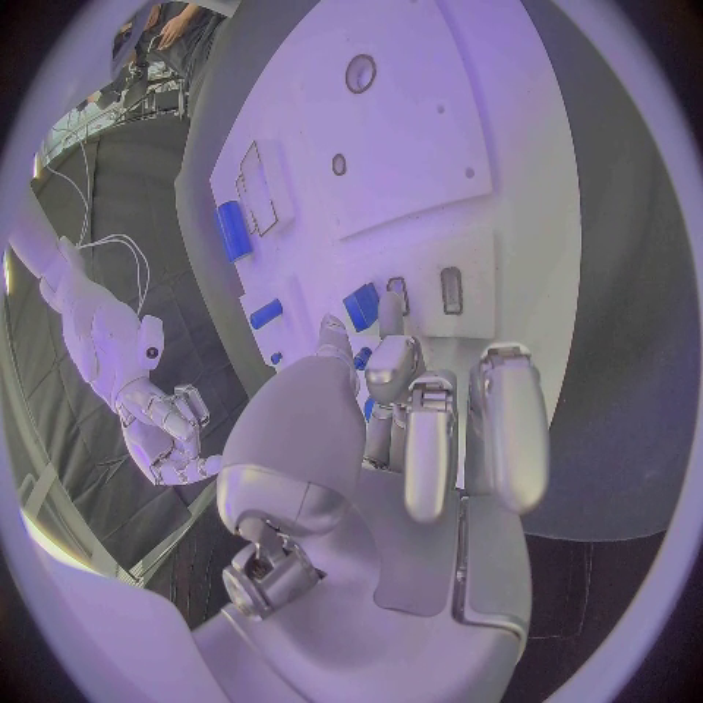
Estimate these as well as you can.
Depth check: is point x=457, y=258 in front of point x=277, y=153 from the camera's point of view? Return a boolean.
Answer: true
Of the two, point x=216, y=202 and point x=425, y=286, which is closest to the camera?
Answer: point x=425, y=286
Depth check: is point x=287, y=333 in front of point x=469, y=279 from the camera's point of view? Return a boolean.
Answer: false
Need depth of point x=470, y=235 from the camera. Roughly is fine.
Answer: 92mm
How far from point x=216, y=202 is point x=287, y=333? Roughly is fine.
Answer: 224mm
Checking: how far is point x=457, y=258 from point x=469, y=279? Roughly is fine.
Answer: 12mm
